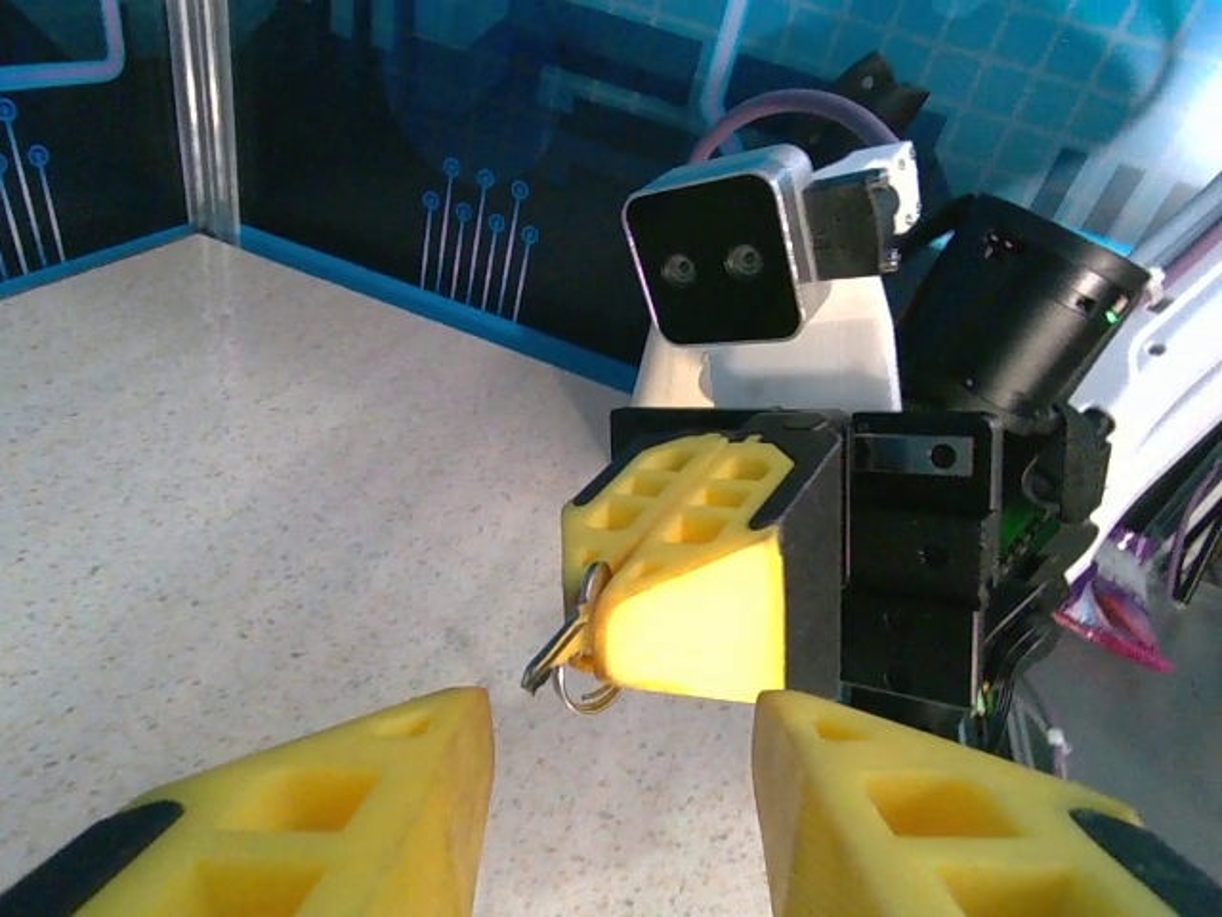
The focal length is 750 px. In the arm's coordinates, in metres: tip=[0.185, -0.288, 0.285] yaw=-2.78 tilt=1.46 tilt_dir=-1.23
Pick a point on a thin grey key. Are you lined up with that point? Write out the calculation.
Thin grey key: pixel (568, 644)
Spot straight below the gripper: below the image
Error right in the image: about -0.005 m
Error up in the image: about 0.033 m
Image right, in the arm's axes = (cos(yaw), sin(yaw)) = (cos(-2.78), sin(-2.78)) = (-0.935, -0.354)
Image up, in the arm's axes = (-sin(yaw), cos(yaw)) = (0.354, -0.935)
Move = error right * image right + error up * image up = -0.005 * (-0.935, -0.354) + 0.033 * (0.354, -0.935) = (0.016, -0.029) m
New position = tip + move = (0.185, -0.288) + (0.016, -0.029) = (0.201, -0.317) m
Length of the move = sqrt(0.016^2 + (-0.029)^2) = 0.033 m
Lined up (within 0.02 m)? 0.033 >= 0.02, so no
